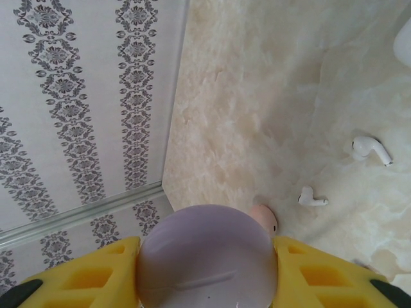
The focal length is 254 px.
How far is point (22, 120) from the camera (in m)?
0.460
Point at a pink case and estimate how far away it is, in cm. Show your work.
Location: (263, 217)
Edges: (253, 205), (277, 230)
Apparent size = √((277 − 253)² + (230 − 205)²) = 35 px
Actual size ≈ 4.7 cm
Distance = focal length × actual size / apparent size = 254 × 4.7 / 35 = 34.1 cm
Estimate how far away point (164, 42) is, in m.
0.474
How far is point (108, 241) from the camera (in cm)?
75.0
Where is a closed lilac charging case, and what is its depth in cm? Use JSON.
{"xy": [206, 257], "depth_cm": 7.6}
